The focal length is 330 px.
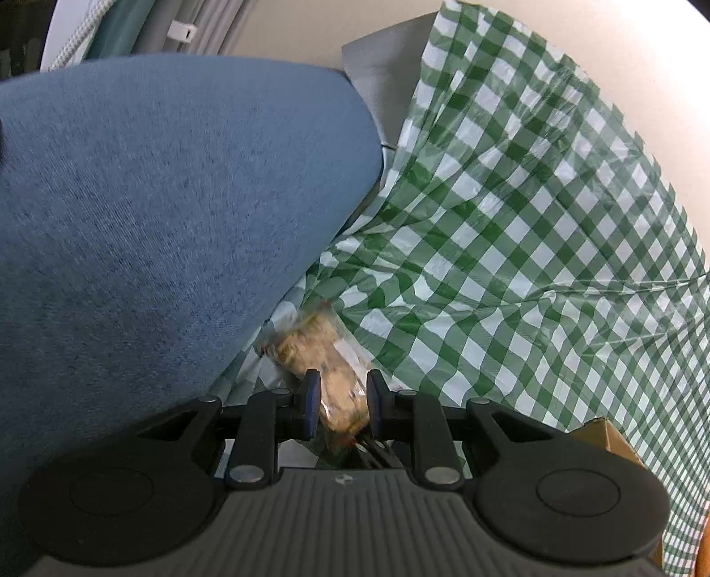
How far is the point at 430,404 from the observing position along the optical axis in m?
0.095

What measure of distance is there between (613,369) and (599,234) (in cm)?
24.2

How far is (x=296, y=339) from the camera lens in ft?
0.821

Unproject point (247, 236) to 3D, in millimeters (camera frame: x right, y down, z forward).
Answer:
(-44, -21, 130)

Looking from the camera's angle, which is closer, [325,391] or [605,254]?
[325,391]

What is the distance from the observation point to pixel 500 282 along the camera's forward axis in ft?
1.512

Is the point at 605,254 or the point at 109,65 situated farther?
the point at 605,254

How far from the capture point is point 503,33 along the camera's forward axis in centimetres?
33.2

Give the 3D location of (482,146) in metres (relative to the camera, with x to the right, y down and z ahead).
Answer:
(0.164, -0.182, 0.376)

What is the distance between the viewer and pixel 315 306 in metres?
0.302

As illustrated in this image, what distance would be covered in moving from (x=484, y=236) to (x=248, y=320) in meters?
0.388

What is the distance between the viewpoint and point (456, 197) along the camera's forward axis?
16.19 inches

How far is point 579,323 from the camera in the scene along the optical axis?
44.4 cm

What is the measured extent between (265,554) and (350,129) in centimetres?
29.4

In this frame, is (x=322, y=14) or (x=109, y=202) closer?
(x=109, y=202)

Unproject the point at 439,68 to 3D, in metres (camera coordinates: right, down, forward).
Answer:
(0.099, -0.255, 0.315)

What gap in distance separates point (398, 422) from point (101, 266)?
0.099 metres

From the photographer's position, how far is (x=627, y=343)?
1.463 ft

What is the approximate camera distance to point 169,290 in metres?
0.091

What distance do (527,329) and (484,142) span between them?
261 millimetres

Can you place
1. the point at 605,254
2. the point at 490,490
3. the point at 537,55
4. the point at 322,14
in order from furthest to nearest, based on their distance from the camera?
the point at 322,14 → the point at 605,254 → the point at 537,55 → the point at 490,490

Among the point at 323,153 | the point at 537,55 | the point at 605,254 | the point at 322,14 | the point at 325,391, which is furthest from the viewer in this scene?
the point at 322,14

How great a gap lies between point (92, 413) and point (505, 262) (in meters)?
0.494
